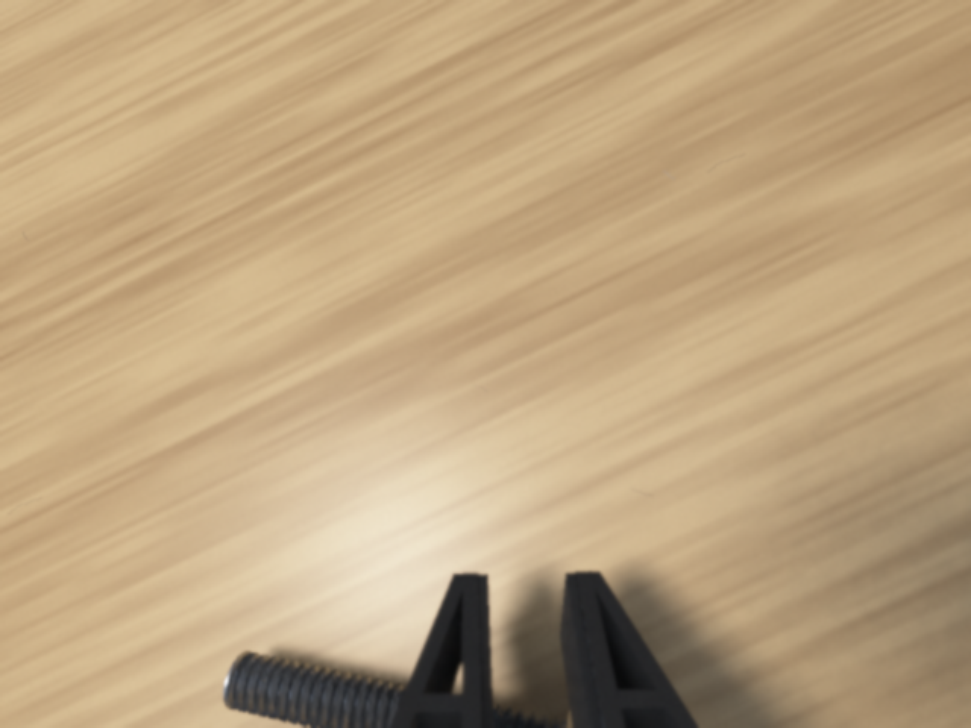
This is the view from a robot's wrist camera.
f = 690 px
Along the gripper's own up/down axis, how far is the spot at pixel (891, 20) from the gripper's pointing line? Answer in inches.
3.6 inches up.
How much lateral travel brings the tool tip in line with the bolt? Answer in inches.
1.5 inches to the left.
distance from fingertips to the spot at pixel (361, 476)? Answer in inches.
2.1 inches.
